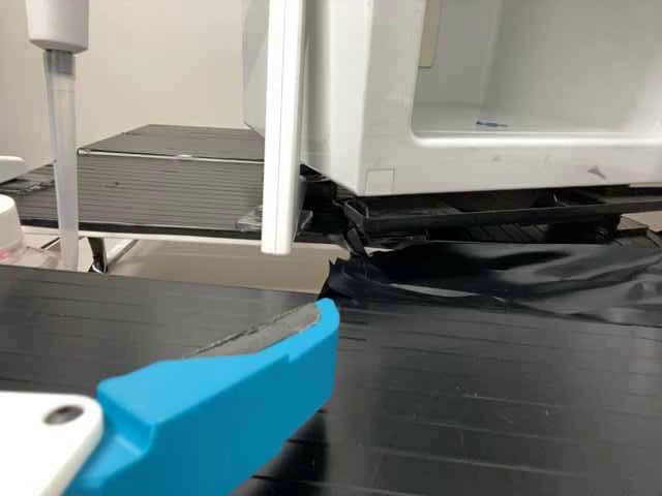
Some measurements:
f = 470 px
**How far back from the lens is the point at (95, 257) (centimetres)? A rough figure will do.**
34

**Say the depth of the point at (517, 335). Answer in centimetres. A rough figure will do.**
24

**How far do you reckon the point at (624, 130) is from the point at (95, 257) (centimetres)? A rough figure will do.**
45

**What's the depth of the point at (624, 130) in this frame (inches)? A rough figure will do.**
16

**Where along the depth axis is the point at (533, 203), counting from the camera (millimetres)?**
362

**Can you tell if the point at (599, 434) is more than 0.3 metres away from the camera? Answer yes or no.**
No.

